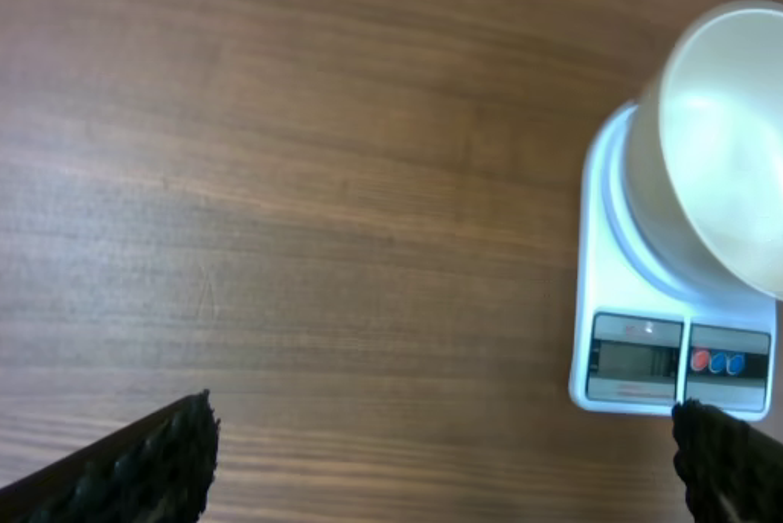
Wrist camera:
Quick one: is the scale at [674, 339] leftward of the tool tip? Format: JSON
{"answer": false}
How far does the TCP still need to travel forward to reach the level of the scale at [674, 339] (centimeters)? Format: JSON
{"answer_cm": 19.5}
